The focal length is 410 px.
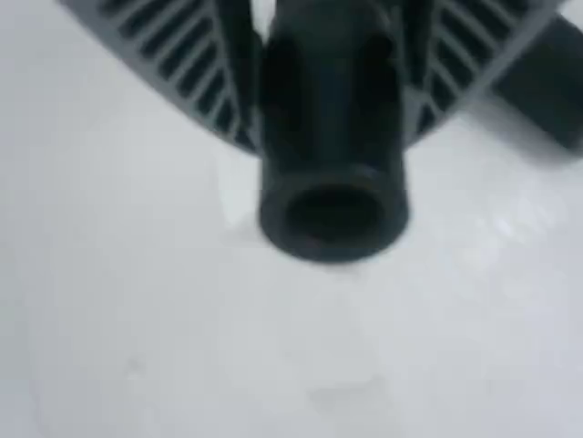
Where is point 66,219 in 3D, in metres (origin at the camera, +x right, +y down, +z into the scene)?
(-0.094, 0.003, 0.179)

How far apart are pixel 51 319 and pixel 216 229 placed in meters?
0.095

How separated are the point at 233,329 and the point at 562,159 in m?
0.162

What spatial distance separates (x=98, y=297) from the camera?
19.4 centimetres

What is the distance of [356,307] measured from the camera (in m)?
0.197

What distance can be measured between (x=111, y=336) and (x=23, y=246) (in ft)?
0.191

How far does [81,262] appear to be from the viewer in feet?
0.613

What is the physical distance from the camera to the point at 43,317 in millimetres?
199

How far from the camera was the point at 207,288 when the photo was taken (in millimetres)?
192

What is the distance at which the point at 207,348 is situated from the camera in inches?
8.11

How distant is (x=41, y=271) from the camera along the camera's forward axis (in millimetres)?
189

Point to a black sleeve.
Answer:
[333, 182]

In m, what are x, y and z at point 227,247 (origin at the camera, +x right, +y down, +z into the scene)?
(-0.026, 0.016, 0.184)

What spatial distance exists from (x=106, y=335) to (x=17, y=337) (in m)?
0.044

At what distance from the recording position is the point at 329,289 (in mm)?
193
